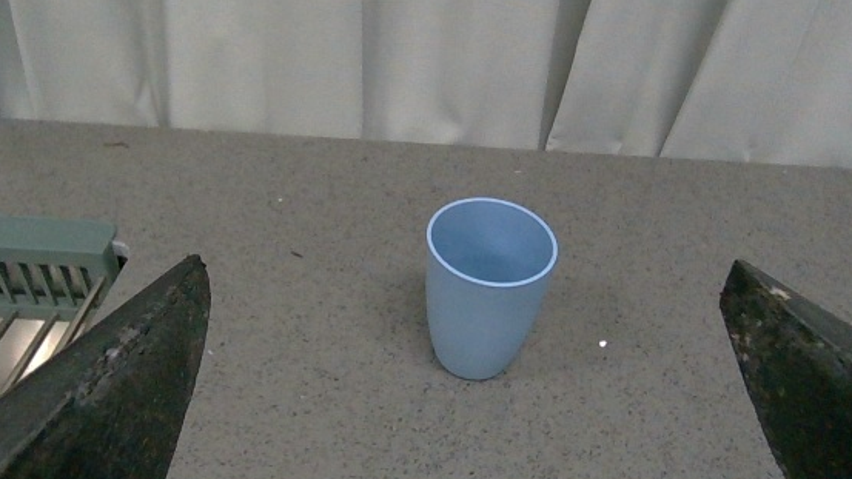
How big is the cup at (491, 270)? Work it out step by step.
True span ≈ 11.7 cm
Edges: (488, 378), (493, 199)
Span in the image = sqrt((493 - 488)^2 + (378 - 199)^2) = 179 px
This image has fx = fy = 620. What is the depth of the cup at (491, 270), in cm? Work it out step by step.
Distance = focal length * true span / span in the image = 620 * 11.7 / 179 = 40.5 cm
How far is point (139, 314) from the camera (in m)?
0.082
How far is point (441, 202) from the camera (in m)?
0.576
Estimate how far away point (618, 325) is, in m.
0.464
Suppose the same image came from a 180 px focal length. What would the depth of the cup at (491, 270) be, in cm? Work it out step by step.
Distance = focal length * true span / span in the image = 180 * 11.7 / 179 = 11.8 cm
